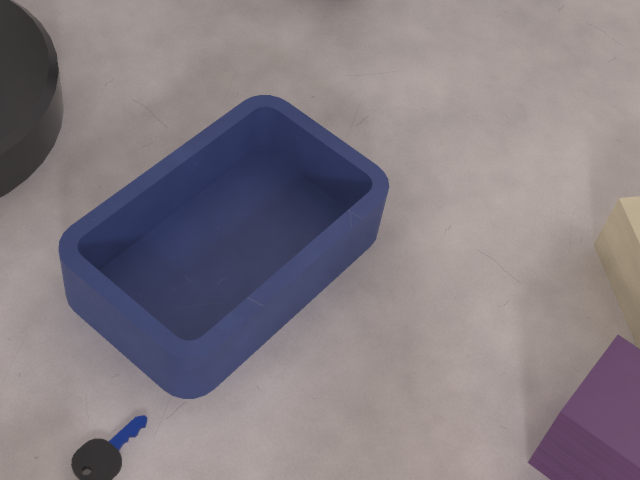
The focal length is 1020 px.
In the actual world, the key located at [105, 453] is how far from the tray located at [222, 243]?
about 116mm
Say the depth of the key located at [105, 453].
about 410mm
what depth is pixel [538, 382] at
about 456mm
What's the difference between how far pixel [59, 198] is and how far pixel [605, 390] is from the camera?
about 86mm
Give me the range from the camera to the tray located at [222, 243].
about 479mm
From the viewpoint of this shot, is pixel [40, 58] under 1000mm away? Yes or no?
yes
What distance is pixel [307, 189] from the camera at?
about 505mm
